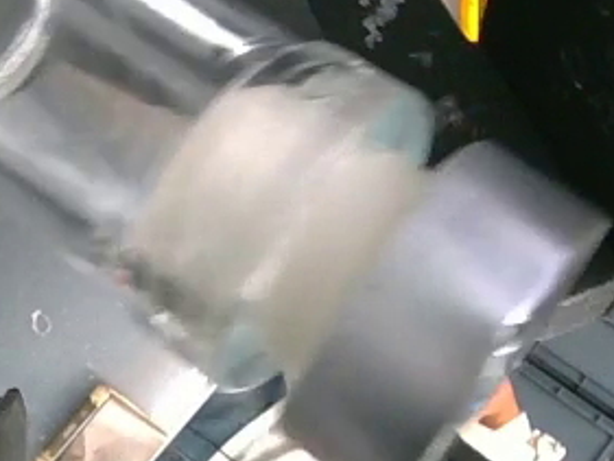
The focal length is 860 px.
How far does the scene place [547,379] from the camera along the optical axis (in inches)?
87.04

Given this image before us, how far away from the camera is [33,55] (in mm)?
103

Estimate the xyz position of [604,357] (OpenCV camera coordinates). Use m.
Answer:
(0.746, 0.323, 2.198)

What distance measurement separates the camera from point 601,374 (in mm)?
2182

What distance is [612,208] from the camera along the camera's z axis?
13.0 cm

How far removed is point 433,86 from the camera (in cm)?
14.7

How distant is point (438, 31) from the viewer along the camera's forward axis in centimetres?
15.2

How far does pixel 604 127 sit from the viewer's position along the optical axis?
12.4 centimetres

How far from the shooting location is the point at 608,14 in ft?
0.369

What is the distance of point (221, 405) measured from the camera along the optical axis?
3.645ft

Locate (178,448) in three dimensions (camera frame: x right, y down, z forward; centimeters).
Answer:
(-16.8, 28.4, 108.5)

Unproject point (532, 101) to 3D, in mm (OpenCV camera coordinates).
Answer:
(35, -20, 141)
